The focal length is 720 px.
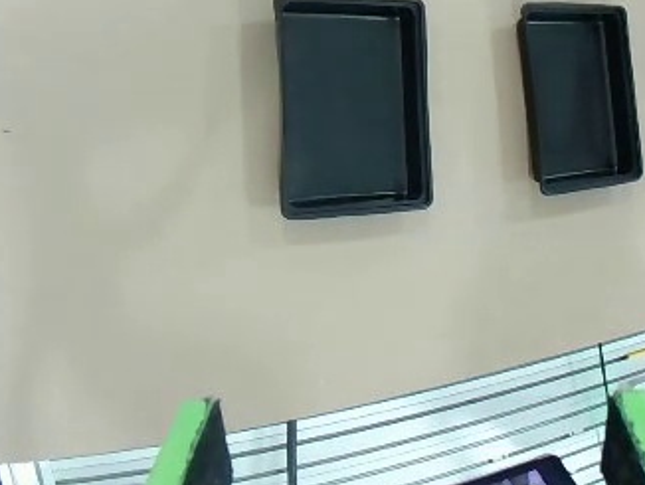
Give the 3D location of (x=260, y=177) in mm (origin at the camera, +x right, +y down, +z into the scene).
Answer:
(-54, -55, 605)

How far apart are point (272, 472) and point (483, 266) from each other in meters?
0.338

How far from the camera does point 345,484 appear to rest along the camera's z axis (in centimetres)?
81.8

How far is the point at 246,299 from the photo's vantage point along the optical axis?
0.613 m

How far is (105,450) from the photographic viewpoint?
0.585 meters

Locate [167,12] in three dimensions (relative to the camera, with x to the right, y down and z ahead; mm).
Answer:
(-133, -188, 563)

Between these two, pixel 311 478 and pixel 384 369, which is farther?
pixel 311 478

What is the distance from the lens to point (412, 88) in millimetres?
622

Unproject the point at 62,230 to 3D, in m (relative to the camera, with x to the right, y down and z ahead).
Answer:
(-0.213, -0.007, 0.557)

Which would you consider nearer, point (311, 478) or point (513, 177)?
point (513, 177)

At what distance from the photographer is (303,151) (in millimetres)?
614

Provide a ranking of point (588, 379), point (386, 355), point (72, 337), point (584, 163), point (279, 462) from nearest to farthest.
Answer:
point (72, 337) → point (386, 355) → point (584, 163) → point (279, 462) → point (588, 379)

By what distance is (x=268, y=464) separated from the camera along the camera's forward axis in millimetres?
782

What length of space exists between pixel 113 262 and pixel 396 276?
255 millimetres

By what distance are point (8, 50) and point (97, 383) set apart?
282mm

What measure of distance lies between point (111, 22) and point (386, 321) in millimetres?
359

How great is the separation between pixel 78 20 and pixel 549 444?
2.522 ft

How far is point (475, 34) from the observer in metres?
0.656

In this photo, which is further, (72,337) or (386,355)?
(386,355)

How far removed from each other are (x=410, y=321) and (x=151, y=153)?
28.2 centimetres

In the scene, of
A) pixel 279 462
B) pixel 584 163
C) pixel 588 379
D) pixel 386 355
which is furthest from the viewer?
pixel 588 379

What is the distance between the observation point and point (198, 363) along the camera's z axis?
1.986ft

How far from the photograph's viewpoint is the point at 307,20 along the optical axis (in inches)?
23.64
